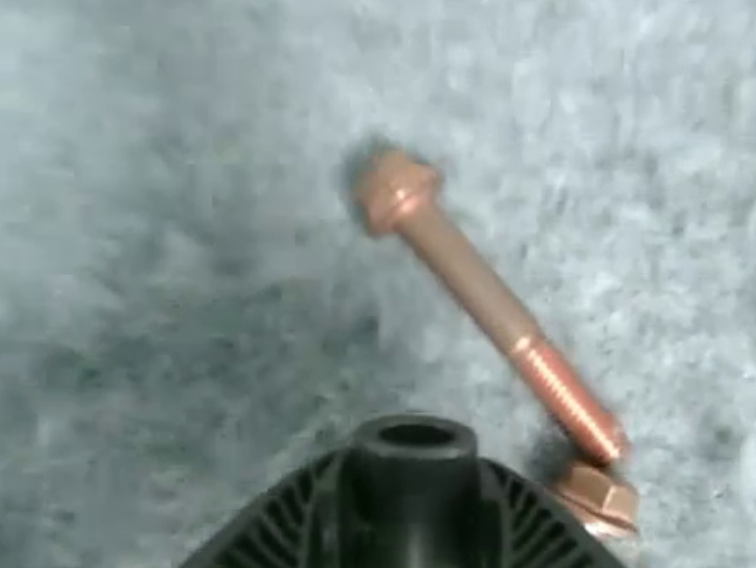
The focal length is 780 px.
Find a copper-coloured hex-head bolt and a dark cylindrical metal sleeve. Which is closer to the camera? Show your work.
Copper-coloured hex-head bolt: at (396, 190), depth ≈ 15.1 cm
Dark cylindrical metal sleeve: at (411, 472), depth ≈ 11.4 cm
Depths: 11.4 < 15.1
Closer: dark cylindrical metal sleeve
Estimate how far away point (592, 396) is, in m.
0.154
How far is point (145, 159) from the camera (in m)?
0.168
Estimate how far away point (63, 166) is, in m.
0.169
